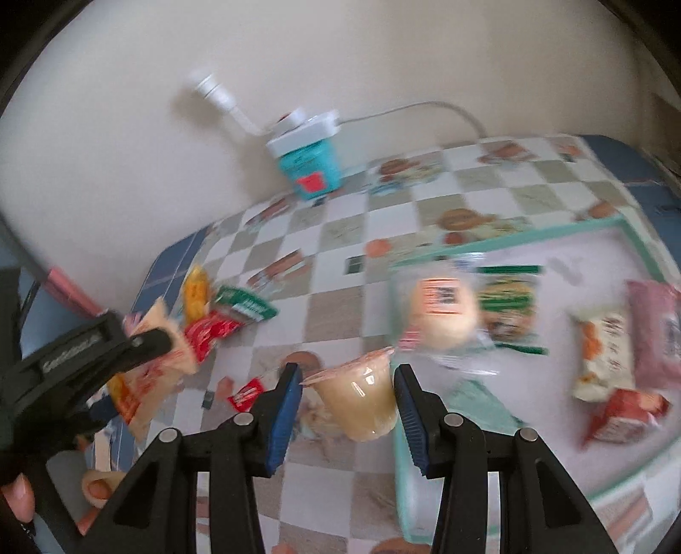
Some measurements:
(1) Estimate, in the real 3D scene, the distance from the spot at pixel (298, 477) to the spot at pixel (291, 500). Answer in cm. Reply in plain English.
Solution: A string stretched from the spot at pixel (298, 477) to the spot at pixel (291, 500) would measure 2.5 cm.
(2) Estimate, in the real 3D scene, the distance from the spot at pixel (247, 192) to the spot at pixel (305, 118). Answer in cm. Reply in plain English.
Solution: A string stretched from the spot at pixel (247, 192) to the spot at pixel (305, 118) would measure 21.1 cm.
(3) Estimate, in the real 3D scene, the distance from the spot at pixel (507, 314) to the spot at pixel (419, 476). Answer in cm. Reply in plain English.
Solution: A string stretched from the spot at pixel (507, 314) to the spot at pixel (419, 476) would measure 14.0 cm.
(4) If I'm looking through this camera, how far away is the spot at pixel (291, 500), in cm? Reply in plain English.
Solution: From the lens, the spot at pixel (291, 500) is about 17.8 cm away.
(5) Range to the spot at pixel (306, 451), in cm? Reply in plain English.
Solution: The distance from the camera to the spot at pixel (306, 451) is 20.3 cm.
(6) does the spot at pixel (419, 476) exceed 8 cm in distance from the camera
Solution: yes
